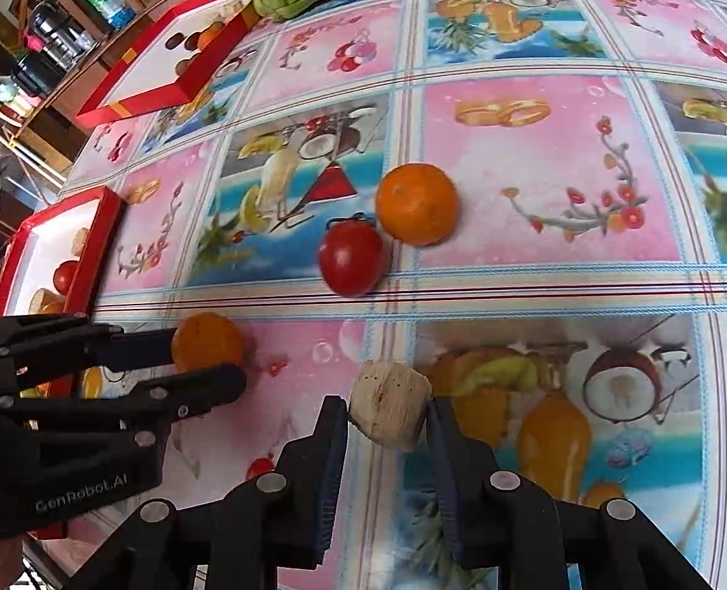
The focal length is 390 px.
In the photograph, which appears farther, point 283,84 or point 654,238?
point 283,84

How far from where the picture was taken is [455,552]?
67mm

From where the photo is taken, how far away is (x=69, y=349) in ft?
0.462

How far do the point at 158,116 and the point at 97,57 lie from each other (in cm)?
119.6

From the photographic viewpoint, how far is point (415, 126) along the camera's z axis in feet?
0.676

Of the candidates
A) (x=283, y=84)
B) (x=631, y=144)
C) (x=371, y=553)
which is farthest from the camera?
(x=283, y=84)

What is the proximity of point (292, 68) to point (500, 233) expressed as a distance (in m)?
0.232

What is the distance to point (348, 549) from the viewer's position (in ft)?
0.441

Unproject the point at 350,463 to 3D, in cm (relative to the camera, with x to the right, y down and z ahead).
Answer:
(-0.6, 6.9, 15.0)

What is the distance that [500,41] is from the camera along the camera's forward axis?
0.215 m

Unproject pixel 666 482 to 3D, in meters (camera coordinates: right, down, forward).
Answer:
(0.113, 0.070, 0.101)

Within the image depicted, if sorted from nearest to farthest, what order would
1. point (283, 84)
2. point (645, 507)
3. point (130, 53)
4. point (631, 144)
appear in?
point (645, 507)
point (631, 144)
point (283, 84)
point (130, 53)

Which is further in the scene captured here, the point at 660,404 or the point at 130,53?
the point at 130,53

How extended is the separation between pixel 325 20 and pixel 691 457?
41.7 centimetres

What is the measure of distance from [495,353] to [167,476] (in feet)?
0.591

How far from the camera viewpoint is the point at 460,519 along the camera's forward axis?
6.9 cm

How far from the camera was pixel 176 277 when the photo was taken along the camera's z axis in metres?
0.232

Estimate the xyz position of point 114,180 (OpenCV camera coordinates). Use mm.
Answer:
(-257, -118, 332)

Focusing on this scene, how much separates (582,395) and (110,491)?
0.535ft

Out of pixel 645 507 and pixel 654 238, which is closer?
pixel 645 507

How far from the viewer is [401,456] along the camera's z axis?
0.472 feet

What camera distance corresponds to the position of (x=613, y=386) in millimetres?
124

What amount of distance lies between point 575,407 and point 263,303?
0.152 meters
